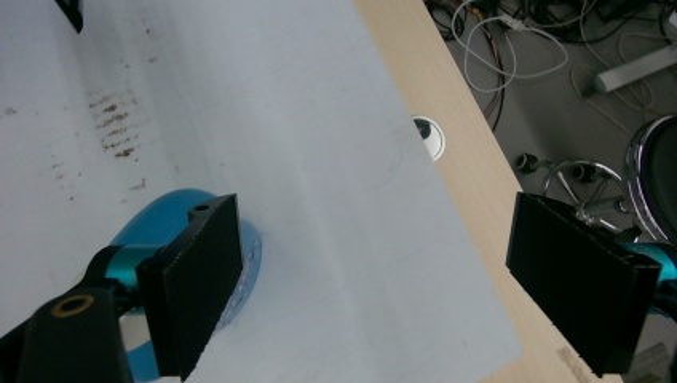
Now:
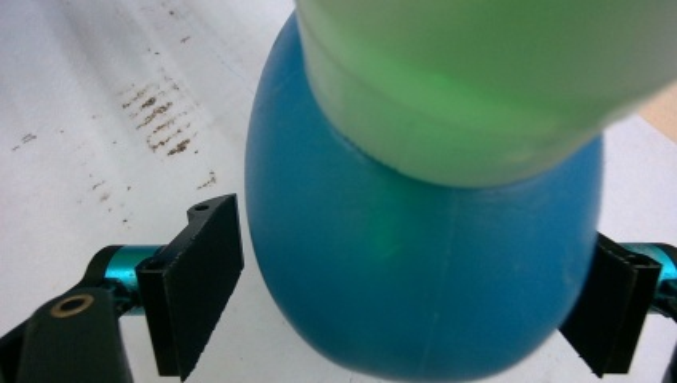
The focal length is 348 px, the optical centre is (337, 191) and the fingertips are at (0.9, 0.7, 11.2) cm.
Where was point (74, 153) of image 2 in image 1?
[43, 134]
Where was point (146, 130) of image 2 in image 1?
[103, 131]
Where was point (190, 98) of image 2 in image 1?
[144, 114]
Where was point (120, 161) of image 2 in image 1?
[78, 151]
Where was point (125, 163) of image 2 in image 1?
[81, 154]
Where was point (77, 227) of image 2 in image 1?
[35, 194]
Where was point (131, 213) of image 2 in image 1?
[78, 194]
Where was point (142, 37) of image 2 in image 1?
[119, 47]
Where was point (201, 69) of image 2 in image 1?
[159, 91]
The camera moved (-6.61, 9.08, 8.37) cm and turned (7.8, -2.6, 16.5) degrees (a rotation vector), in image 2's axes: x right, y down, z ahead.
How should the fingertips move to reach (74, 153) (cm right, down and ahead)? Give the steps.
Match in image 1: (43, 134)
Lens distortion: small
Without the rotation = (43, 134) rotated by (-7.8, 2.6, -16.5) degrees = (71, 263)
Parallax in y = 263 − 153 = 110 px
Pixels from centre = 263 − 191 = 72 px
Depth = (focal length × move down − pixels from centre × move ahead) ÷ parallax = (348 × 9.08 − 72 × 8.37) ÷ 110 = (3159.84 − 602.64) ÷ 110 = 2557.2 ÷ 110 = 23.2 cm
Right of the camera ≈ -17.7 cm
Down from the camera ≈ -2.5 cm
Offset = (right, down, depth) − fingertips = (-17.7, -2.5, 23.2) − (0.9, 0.7, 11.2) = (-18.6, -3.2, 12.0) cm
Between the fingers? no
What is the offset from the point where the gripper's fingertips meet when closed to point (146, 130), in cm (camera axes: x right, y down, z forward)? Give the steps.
Match in image 1: (103, 131)
Lens distortion: small
Without the rotation = (103, 131) rotated by (-7.8, 2.6, -16.5) degrees = (125, 244)
Parallax in y = 244 − 130 = 114 px
Pixels from centre = 244 − 191 = 53 px
Depth = (focal length × move down − pixels from centre × move ahead) ÷ parallax = (348 × 9.08 − 53 × 8.37) ÷ 114 = (3159.84 − 443.61) ÷ 114 = 2716.23 ÷ 114 = 23.8 cm
Right of the camera ≈ -13.2 cm
Down from the camera ≈ -4.2 cm
Offset = (right, down, depth) − fingertips = (-13.2, -4.2, 23.8) − (0.9, 0.7, 11.2) = (-14.1, -4.9, 12.6) cm
Between the fingers? no
